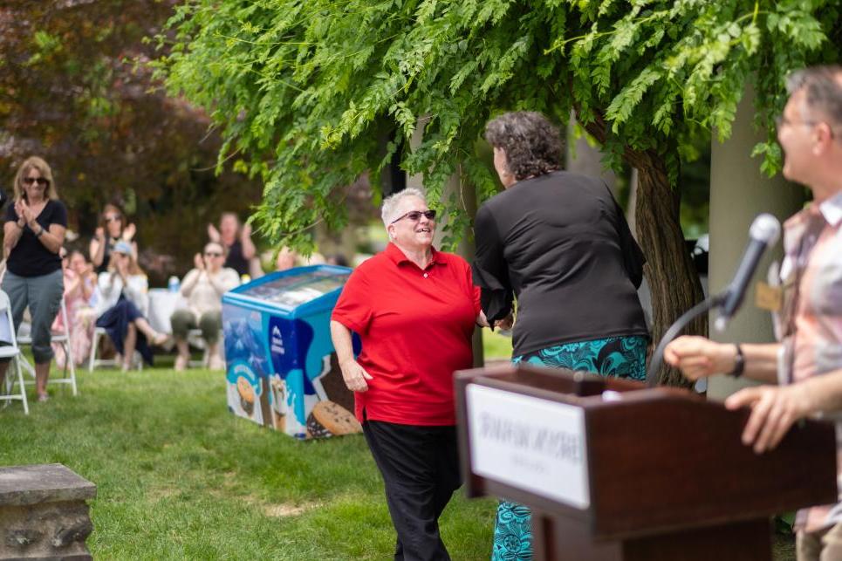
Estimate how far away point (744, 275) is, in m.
2.600
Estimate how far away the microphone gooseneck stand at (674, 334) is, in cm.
280.3
